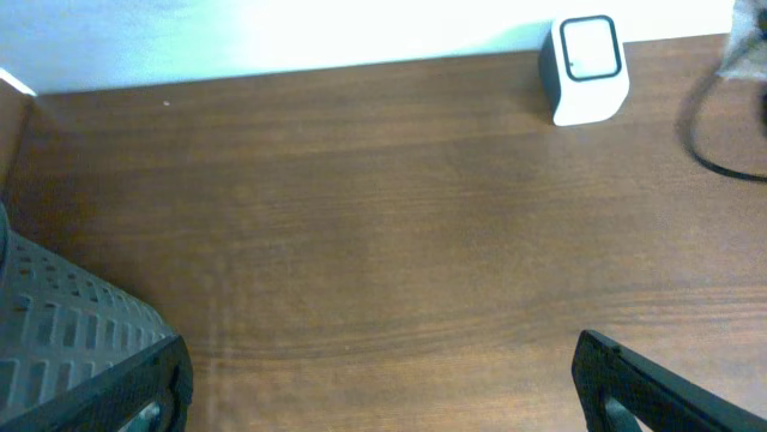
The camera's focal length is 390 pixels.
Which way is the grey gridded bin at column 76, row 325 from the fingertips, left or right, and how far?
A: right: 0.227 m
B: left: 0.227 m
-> B
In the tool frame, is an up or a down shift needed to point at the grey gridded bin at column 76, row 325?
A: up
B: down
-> B
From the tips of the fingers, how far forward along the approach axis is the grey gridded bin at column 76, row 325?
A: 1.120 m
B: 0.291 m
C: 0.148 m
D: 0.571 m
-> C
